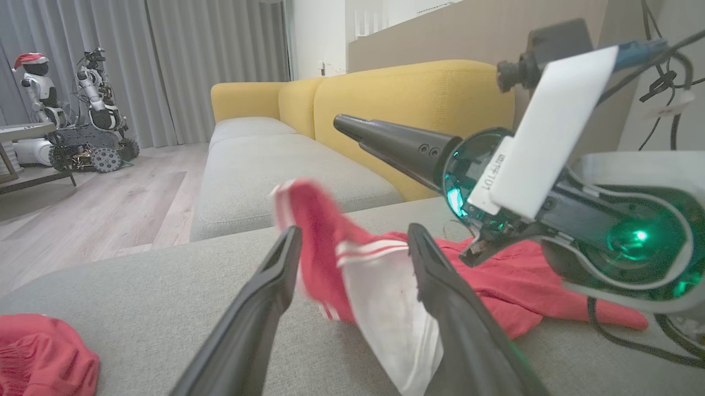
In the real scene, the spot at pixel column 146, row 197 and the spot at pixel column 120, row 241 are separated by 0.57 meters, point to point.
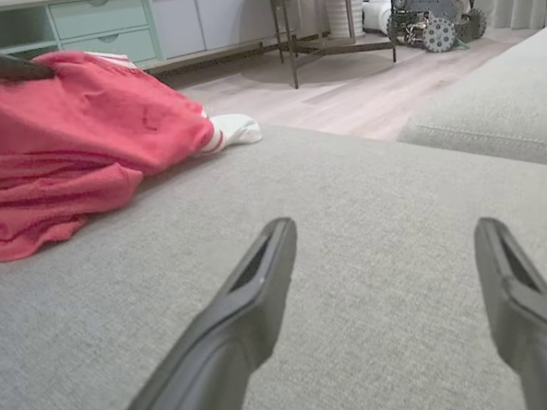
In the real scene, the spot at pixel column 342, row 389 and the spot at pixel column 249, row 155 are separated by 0.29 meters, point to point.
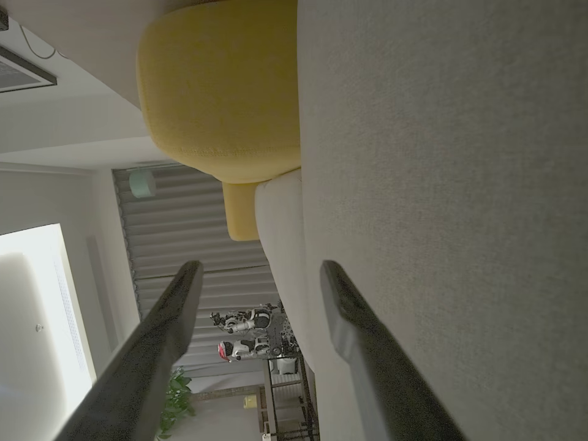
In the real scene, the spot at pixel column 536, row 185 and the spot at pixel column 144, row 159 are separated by 3.37 meters, point to point.
